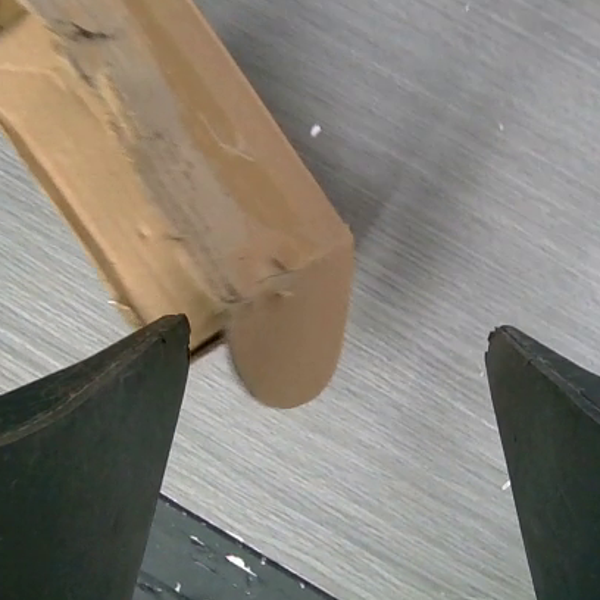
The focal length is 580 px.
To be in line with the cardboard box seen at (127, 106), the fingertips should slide 4.4 centimetres left.
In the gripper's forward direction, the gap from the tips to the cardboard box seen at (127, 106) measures 2.3 centimetres.
